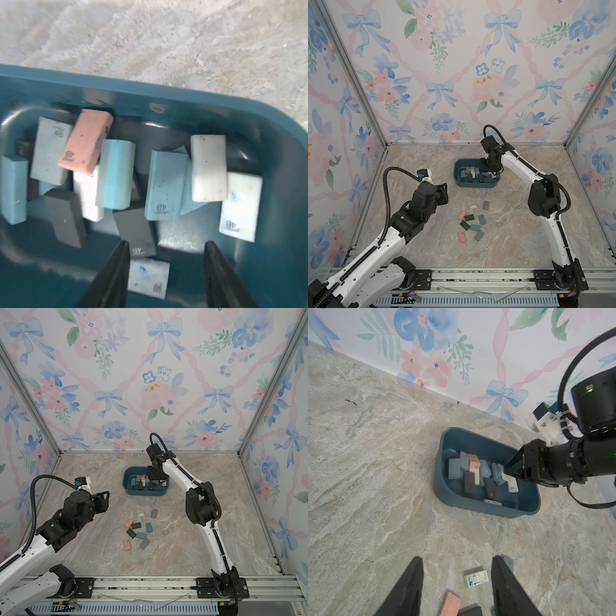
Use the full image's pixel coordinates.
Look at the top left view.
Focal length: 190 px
gripper-frame vertical shift to the white eraser seen at (148, 277)	Down: 3in.
tool tip to the black eraser seen at (135, 230)	2in.
L/R of the white eraser seen at (148, 277) w.r.t. gripper	Left.
the white eraser seen at (148, 277) forward separation from the gripper tips along the tool axis	1in.
